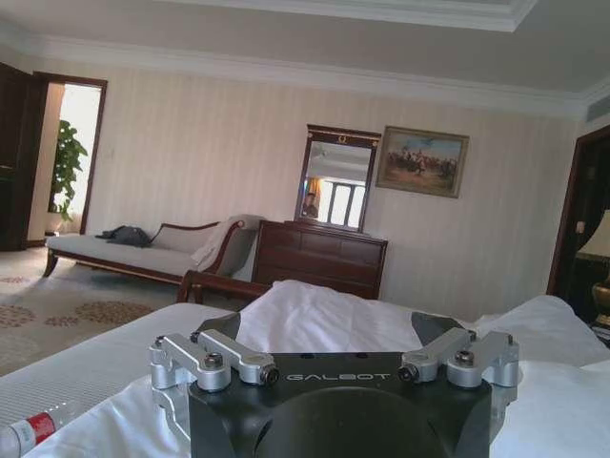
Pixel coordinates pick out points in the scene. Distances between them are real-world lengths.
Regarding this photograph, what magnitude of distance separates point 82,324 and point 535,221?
3858mm

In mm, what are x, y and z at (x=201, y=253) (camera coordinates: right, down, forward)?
(-952, 174, 3404)

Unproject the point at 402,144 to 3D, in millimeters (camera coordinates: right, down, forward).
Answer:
(941, -878, 3684)

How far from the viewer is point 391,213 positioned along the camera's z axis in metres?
3.711

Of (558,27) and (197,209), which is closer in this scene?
(558,27)

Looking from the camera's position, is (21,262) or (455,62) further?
(21,262)

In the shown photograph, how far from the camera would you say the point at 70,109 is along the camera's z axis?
4.468m

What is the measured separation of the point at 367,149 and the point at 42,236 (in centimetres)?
412.0

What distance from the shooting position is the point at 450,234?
3.634 metres

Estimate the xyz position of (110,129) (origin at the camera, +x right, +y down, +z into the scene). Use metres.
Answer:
(-2.167, -1.154, 4.114)

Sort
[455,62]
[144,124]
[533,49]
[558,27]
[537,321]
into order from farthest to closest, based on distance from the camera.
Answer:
[144,124] > [455,62] > [533,49] > [558,27] > [537,321]

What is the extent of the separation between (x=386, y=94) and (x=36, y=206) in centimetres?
427.0

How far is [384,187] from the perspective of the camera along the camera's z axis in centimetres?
371.2

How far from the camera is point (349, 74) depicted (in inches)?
147.70

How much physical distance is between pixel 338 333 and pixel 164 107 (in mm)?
3711

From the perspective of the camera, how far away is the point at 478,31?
2704mm

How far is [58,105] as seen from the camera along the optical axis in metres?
4.524

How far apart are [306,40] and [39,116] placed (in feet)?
10.634

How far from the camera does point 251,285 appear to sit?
1879mm

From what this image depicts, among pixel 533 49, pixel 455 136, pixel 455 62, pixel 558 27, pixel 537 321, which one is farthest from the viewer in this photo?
pixel 455 136

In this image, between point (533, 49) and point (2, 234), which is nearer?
point (533, 49)

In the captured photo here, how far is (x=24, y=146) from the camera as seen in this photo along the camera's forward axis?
13.627 feet

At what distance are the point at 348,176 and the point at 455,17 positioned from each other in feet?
5.196
